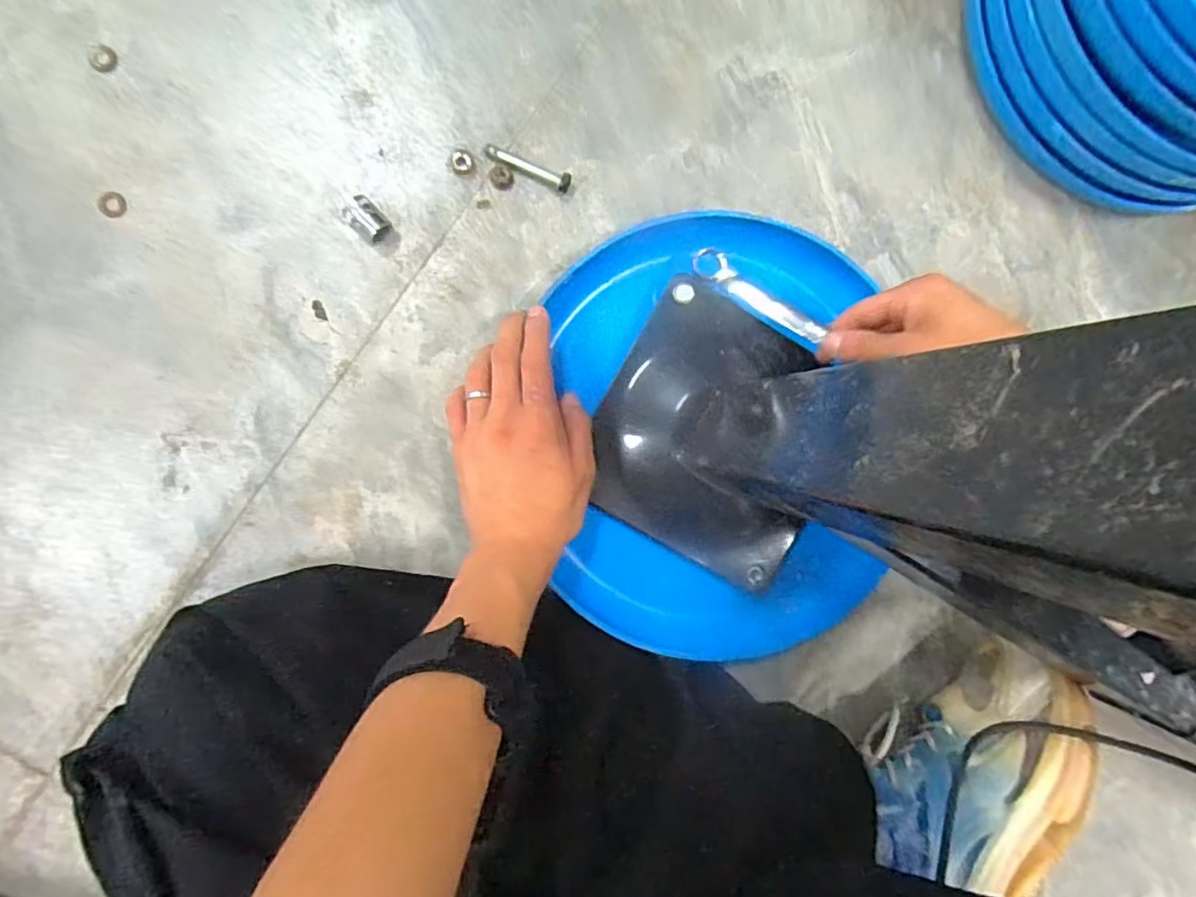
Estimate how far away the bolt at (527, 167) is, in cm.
41.0
